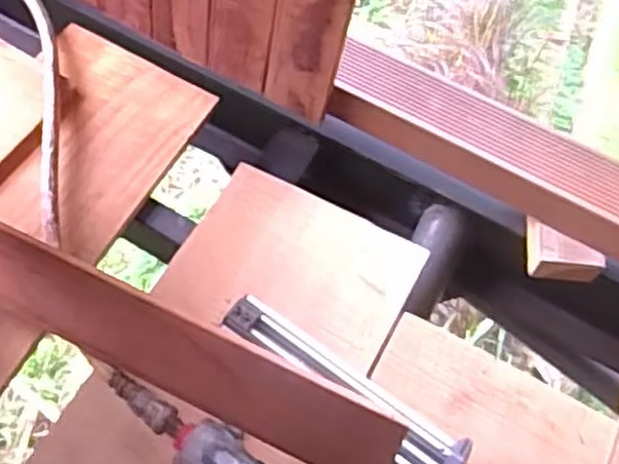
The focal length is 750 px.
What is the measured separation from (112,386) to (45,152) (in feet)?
0.749

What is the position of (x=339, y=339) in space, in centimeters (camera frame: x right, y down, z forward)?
(2.5, 9.0, 63.8)

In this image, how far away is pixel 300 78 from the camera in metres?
0.693

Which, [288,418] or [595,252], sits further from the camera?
[595,252]

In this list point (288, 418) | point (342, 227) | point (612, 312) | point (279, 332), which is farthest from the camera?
point (612, 312)

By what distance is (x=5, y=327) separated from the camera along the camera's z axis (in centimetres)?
58.2

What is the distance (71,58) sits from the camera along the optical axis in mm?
751

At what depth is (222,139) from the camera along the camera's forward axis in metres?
0.921

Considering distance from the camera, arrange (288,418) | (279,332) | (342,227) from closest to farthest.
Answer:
(288,418) < (279,332) < (342,227)

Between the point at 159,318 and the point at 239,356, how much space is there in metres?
0.066

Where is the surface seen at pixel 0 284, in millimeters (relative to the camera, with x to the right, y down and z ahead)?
(-242, 42, 570)

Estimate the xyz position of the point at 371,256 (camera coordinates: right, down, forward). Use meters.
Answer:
(0.055, 0.021, 0.679)

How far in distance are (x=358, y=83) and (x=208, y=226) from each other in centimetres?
19.6

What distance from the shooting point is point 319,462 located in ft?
1.782

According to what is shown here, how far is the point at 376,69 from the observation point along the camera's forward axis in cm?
71.6

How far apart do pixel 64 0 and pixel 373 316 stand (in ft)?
1.582

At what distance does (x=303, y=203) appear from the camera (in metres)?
0.696

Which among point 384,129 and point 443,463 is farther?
point 384,129

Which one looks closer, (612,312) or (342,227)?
(342,227)

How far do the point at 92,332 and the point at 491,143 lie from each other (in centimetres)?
38.5

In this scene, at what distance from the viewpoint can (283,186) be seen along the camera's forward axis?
70.2cm

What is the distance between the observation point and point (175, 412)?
21.99 inches

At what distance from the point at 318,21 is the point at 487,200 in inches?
9.39
